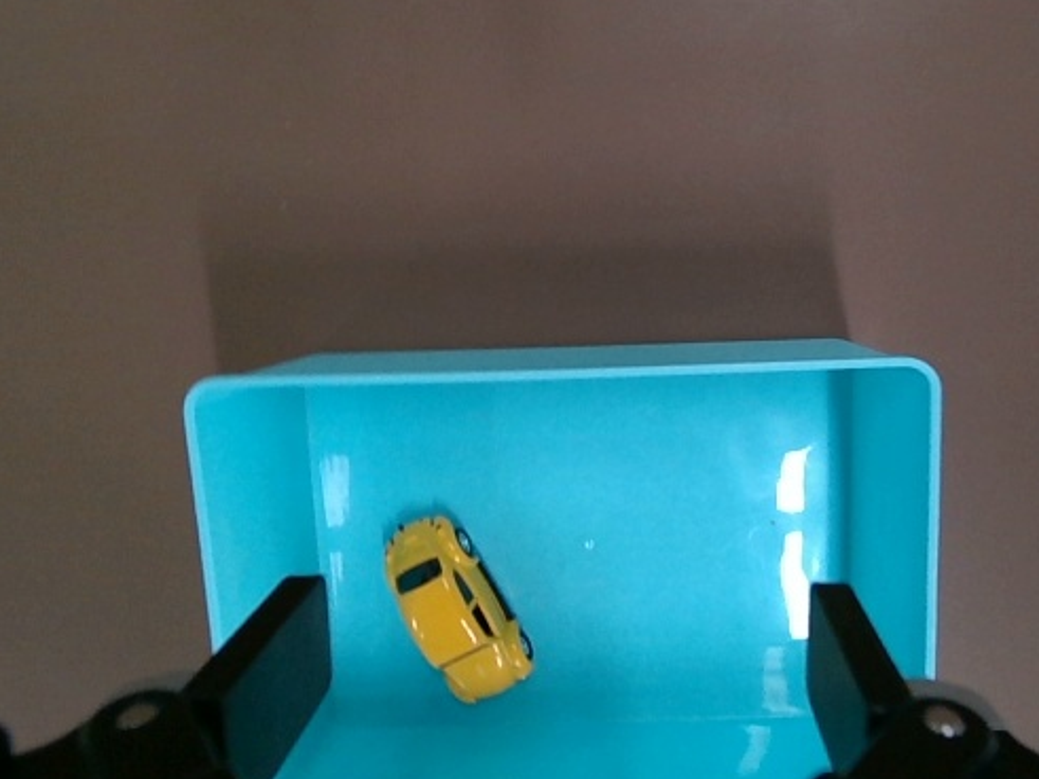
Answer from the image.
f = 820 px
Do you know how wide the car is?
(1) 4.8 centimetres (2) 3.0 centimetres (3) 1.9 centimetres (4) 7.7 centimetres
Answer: 1
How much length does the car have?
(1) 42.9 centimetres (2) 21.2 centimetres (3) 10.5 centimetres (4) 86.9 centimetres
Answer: 3
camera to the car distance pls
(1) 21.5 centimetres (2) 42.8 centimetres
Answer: 2
